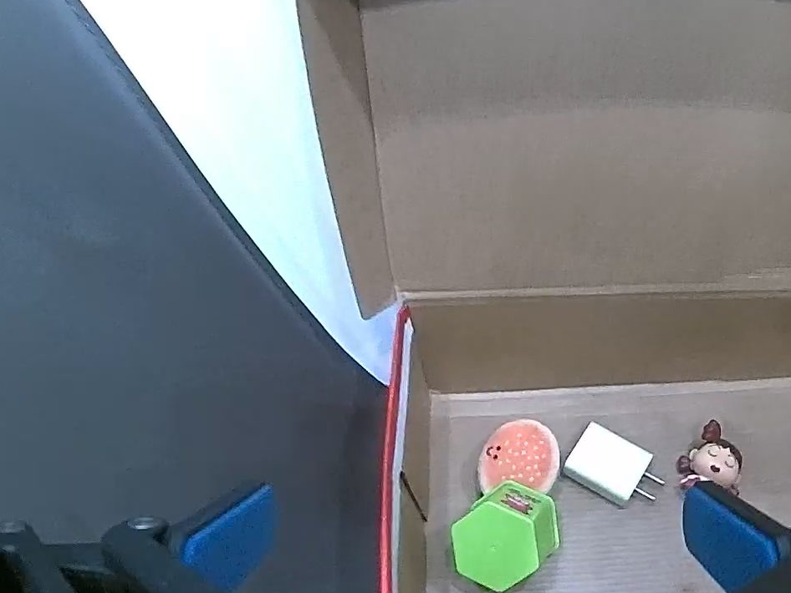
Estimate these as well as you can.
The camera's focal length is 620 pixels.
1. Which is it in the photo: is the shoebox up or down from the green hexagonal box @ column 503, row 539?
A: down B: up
B: up
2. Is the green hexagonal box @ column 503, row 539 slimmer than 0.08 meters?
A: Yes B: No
A: Yes
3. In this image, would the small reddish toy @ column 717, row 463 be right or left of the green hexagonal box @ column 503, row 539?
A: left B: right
B: right
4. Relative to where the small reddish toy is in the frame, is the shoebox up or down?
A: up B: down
A: up
